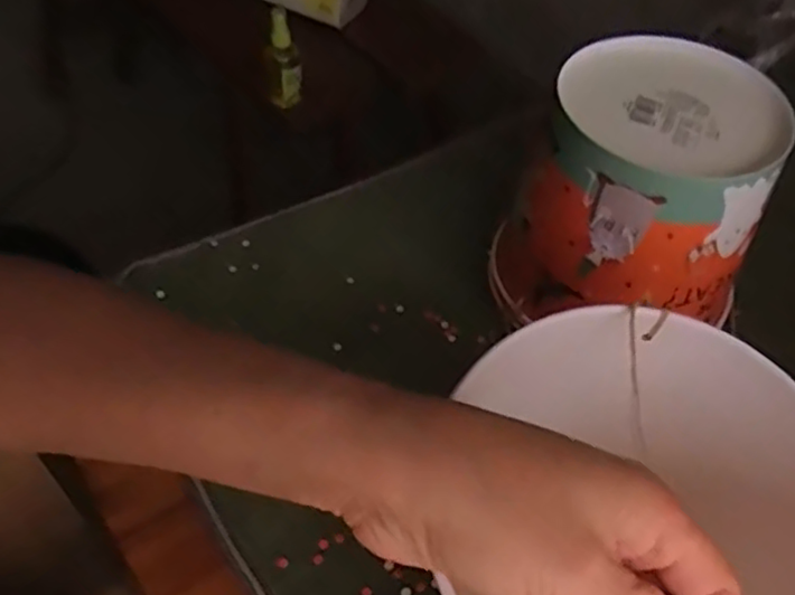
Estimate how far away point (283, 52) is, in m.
0.904
